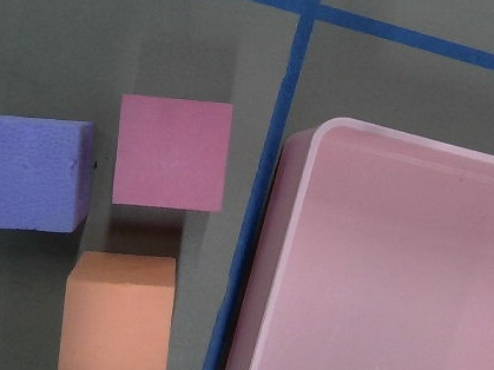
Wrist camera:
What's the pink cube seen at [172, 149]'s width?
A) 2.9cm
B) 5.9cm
B
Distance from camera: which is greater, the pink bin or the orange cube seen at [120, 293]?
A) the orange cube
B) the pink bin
B
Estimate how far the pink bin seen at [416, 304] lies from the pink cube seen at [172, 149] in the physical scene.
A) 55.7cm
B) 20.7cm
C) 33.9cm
B
